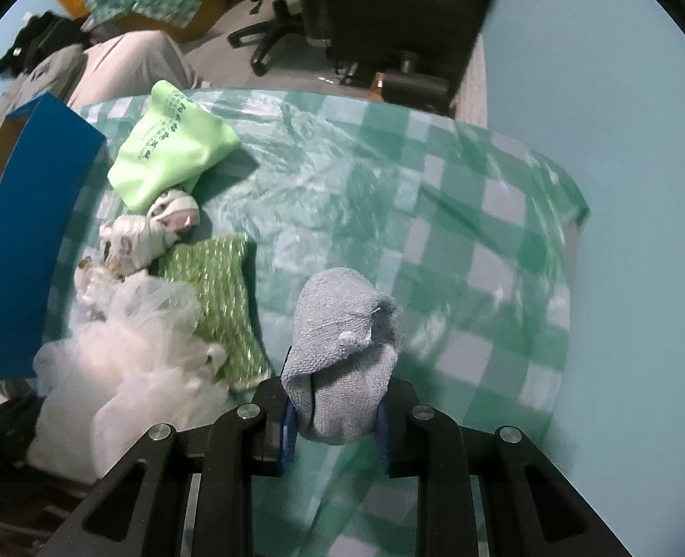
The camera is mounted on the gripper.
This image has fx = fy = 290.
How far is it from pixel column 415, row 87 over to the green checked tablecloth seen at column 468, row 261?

85.4 cm.

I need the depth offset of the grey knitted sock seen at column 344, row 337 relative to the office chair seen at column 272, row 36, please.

-87.3 cm.

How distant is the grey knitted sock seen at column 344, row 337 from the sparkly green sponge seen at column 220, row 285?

12.2 cm.

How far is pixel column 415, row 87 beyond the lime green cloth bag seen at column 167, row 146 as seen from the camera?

60.0 cm.

